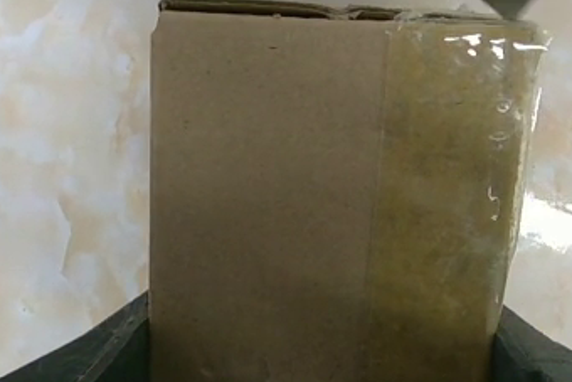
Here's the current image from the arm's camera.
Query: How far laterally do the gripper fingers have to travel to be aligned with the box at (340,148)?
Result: Right: 0.004 m
